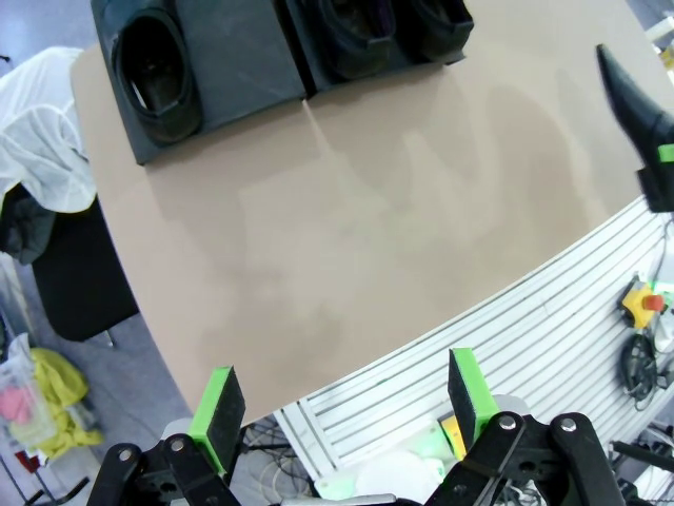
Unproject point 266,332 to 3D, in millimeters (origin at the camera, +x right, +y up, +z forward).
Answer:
(-89, -91, 463)

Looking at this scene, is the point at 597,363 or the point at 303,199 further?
the point at 597,363

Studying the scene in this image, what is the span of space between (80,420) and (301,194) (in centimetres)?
134.3

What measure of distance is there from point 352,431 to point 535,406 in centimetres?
37.6

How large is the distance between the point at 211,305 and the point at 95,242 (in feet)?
2.257

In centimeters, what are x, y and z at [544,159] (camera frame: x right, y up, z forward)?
(32.5, 15.7, 52.9)

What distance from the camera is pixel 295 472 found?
1300 millimetres

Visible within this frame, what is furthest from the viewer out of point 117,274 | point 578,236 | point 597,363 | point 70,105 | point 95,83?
point 117,274

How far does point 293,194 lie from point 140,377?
1232 mm

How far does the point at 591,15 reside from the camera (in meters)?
0.571

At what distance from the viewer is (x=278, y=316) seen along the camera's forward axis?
1.528 feet

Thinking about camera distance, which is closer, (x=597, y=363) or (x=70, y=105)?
(x=70, y=105)

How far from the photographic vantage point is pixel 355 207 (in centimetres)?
48.4

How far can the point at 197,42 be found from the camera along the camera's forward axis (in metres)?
0.377

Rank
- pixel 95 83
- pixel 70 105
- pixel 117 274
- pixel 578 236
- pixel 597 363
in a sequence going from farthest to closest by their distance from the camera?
pixel 117 274 > pixel 597 363 > pixel 70 105 > pixel 578 236 > pixel 95 83

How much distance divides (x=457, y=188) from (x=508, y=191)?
8.4cm

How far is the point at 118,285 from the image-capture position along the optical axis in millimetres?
910

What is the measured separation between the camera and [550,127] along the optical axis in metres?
0.534

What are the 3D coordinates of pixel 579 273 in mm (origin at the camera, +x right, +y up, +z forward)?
(498, -29, 682)

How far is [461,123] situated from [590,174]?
0.847ft

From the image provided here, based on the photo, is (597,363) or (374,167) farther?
(597,363)

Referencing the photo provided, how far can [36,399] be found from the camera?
1.045m

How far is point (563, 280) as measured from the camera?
67.5cm
